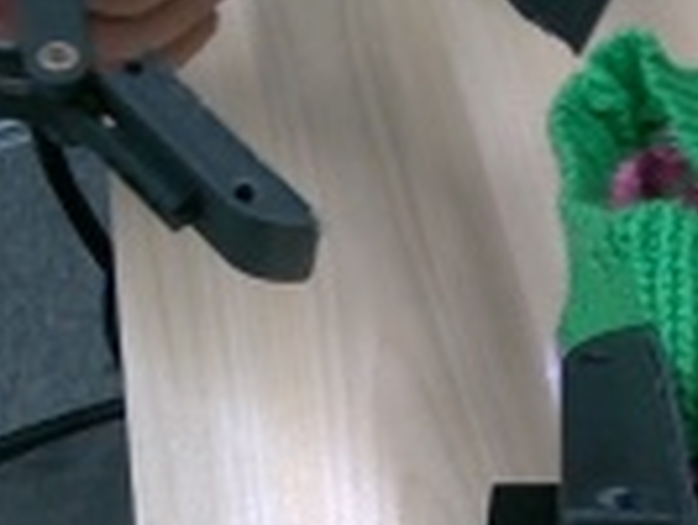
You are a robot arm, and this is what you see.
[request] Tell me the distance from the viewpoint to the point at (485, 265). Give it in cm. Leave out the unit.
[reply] 29.6
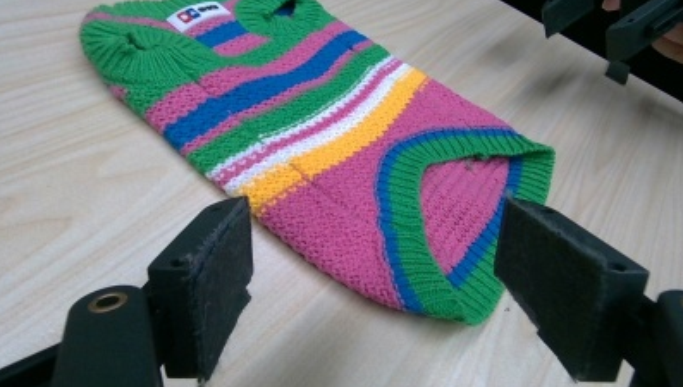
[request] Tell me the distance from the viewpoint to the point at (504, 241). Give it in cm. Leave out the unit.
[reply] 9.6
